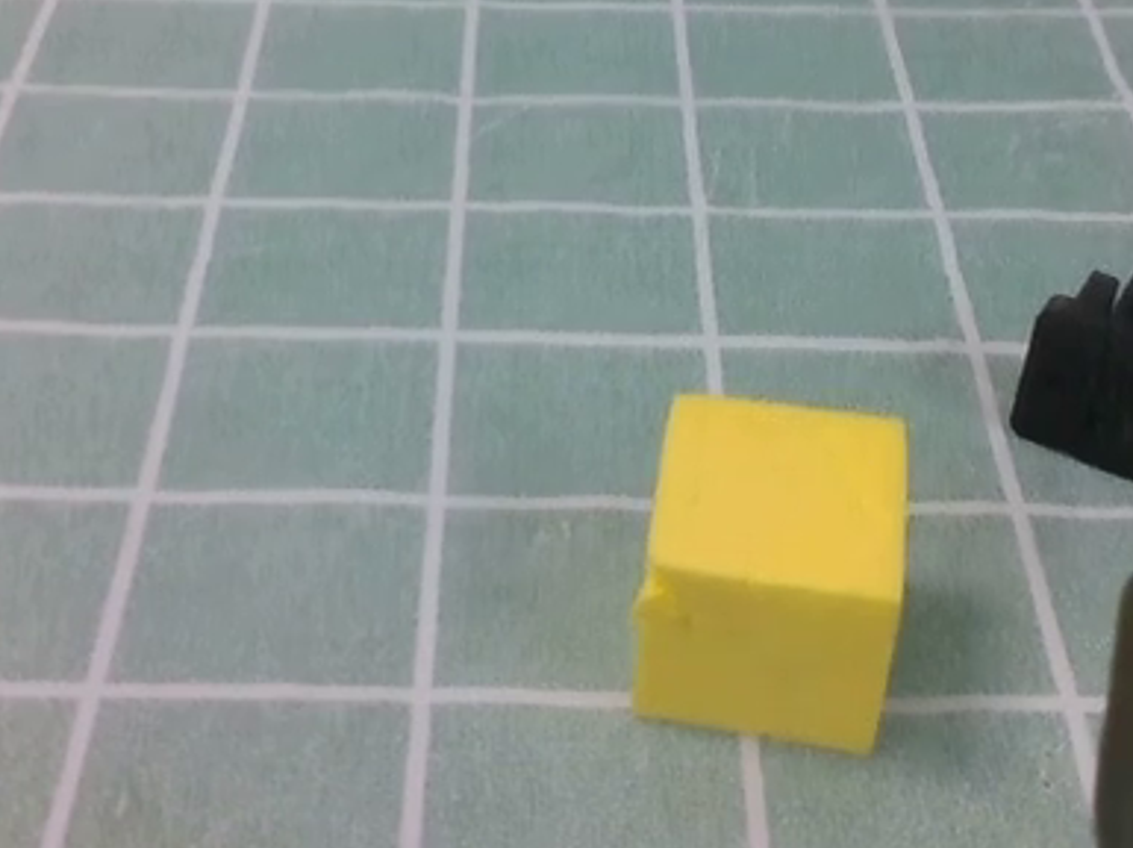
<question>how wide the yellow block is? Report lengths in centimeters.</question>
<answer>3.4 centimeters</answer>
